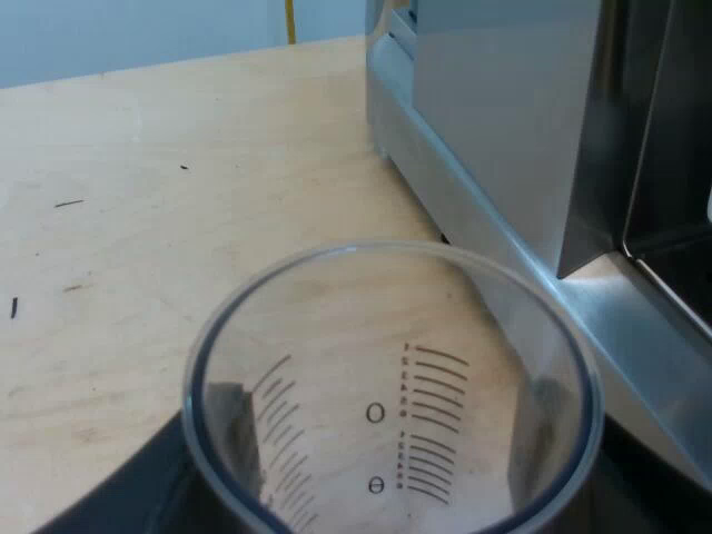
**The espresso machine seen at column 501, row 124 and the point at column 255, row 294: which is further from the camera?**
The espresso machine seen at column 501, row 124

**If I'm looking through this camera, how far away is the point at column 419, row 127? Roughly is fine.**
26 centimetres

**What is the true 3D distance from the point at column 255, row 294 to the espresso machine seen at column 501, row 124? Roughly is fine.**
12 centimetres

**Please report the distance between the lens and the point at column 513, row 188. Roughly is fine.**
20 centimetres

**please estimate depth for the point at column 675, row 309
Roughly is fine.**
17 centimetres

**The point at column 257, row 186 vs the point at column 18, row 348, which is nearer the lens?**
The point at column 18, row 348

